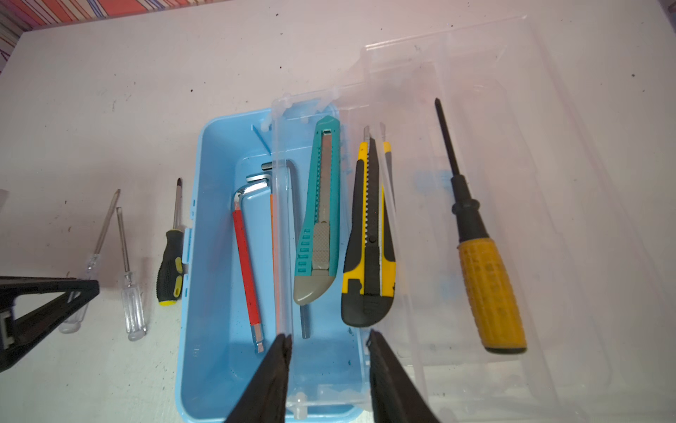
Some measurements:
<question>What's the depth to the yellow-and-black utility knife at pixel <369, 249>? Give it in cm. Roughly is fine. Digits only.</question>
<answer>18</answer>
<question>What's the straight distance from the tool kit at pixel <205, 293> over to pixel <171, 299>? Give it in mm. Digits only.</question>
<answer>73</answer>
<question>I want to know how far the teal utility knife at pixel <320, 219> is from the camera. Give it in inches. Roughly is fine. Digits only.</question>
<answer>8</answer>
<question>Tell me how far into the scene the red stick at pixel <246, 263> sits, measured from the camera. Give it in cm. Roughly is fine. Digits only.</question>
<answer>28</answer>
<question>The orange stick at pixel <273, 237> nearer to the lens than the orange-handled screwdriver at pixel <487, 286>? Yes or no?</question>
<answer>No.</answer>
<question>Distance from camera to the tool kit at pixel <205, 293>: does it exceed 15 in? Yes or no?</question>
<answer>No.</answer>
